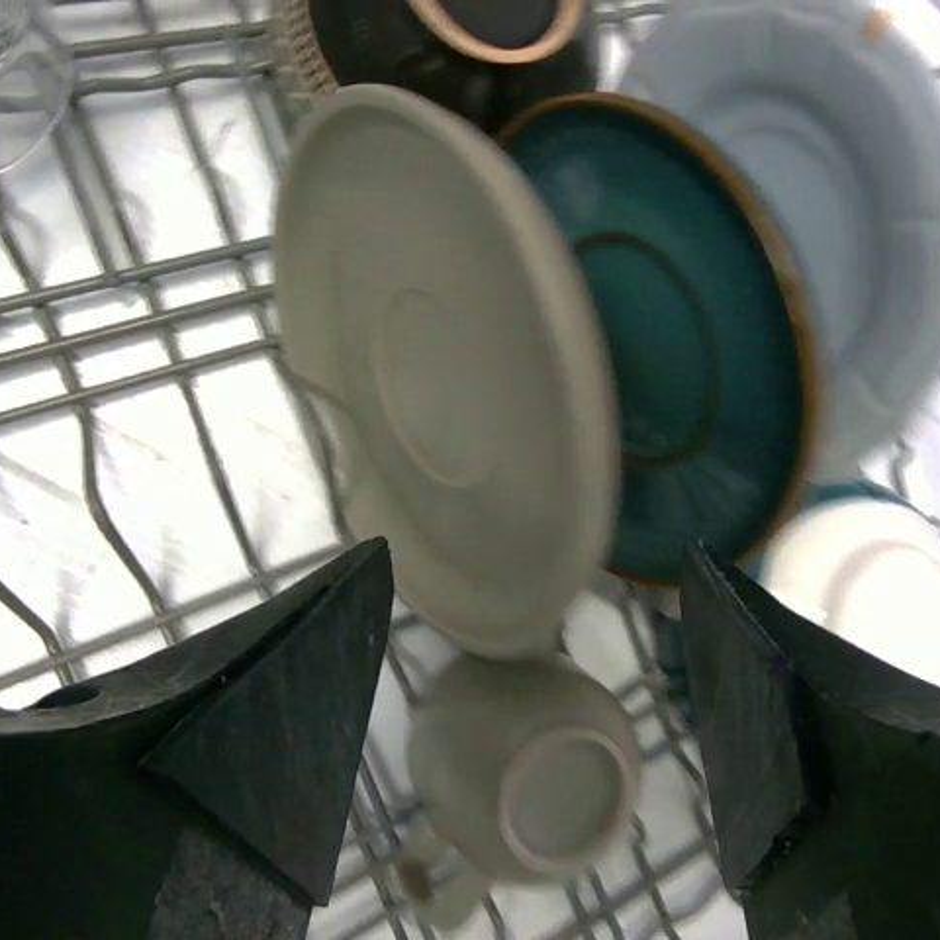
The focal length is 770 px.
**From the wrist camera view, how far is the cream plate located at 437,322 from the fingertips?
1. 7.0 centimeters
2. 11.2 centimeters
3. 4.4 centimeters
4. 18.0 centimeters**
1

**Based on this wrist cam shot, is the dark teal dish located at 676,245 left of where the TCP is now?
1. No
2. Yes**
1

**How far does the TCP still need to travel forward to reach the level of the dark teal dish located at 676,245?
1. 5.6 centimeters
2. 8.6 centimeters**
2

